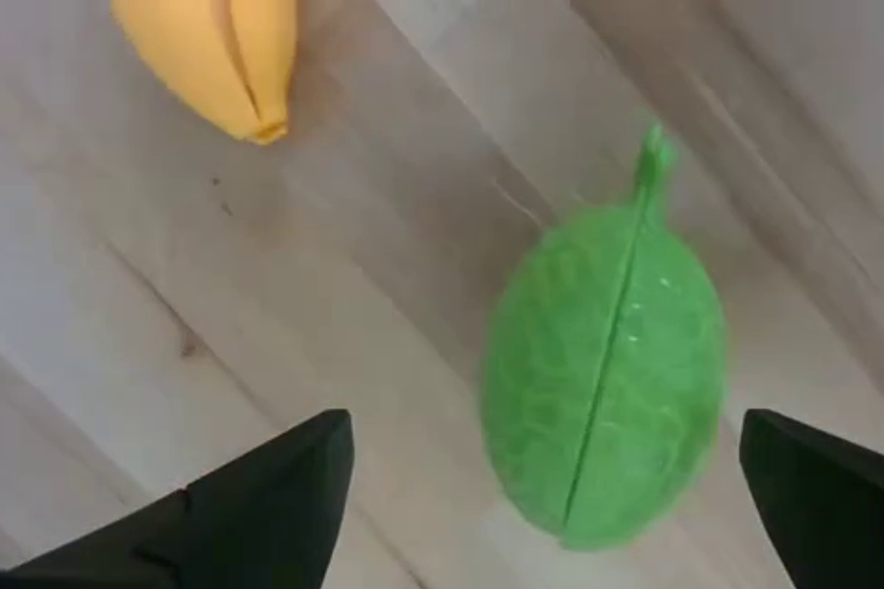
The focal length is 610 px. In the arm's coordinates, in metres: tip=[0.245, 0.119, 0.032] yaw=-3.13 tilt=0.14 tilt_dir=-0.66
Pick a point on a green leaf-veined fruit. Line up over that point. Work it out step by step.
Green leaf-veined fruit: pixel (604, 379)
Where the gripper would land: (567, 432)
Offset right in the picture ~ 0.006 m
Offset up in the picture ~ 0.011 m
Picture right, in the arm's axes = (cos(yaw), sin(yaw)) = (cos(-3.13), sin(-3.13)) = (-1.000, -0.012)
Picture up, in the arm's axes = (-sin(yaw), cos(yaw)) = (0.012, -1.000)
Move = offset right * picture right + offset up * picture up = 0.006 * (-1.000, -0.012) + 0.011 * (0.012, -1.000) = (-0.006, -0.011) m
New position = tip + move = (0.245, 0.119) + (-0.006, -0.011) = (0.239, 0.108) m
Distance to move = sqrt((-0.006)**2 + (-0.011)**2) = 0.013 m
Lined up before moving (within 0.02 m)? 0.013 < 0.02, so yes
